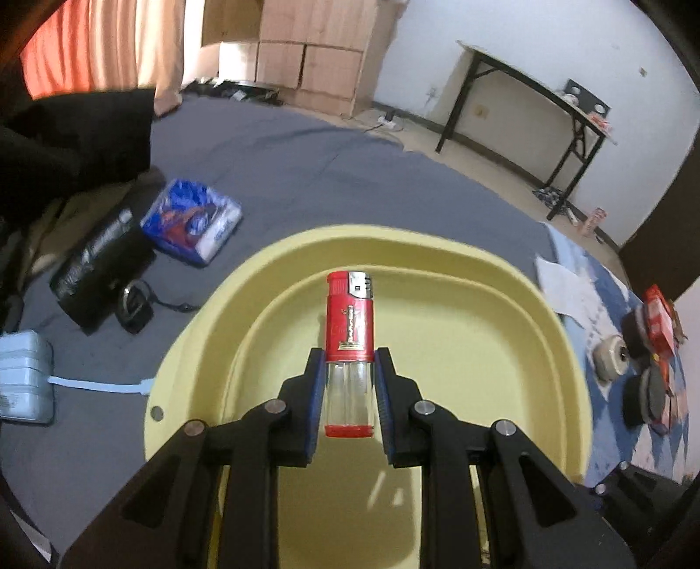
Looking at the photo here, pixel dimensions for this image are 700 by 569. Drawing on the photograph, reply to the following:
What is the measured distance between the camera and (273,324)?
0.146m

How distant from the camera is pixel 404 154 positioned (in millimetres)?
287

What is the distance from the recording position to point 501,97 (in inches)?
49.61

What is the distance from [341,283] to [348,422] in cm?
6.4

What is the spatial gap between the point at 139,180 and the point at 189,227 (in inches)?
4.77

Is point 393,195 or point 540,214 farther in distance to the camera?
point 540,214

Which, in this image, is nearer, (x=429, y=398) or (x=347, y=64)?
(x=429, y=398)

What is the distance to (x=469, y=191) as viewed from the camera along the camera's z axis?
0.276 metres

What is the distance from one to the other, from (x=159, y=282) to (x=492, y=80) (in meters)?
2.050

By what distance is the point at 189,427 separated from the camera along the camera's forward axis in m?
0.062

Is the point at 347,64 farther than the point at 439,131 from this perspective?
No

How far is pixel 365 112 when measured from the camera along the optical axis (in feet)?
5.036

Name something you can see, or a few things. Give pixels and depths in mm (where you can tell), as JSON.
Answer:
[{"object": "red lighter", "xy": [350, 346], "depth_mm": 119}, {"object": "pale blue case", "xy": [24, 377]}, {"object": "blue-and-white packet", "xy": [193, 221], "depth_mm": 171}, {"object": "black pouch", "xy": [101, 272]}, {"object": "yellow basin", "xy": [193, 350], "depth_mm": 110}]

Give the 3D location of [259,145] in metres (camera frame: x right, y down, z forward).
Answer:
(-0.096, -0.156, 0.249)

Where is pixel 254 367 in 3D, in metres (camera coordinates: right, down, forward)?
(-0.051, 0.042, 0.135)

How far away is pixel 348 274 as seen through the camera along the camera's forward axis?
0.423 ft

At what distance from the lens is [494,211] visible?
0.266 m
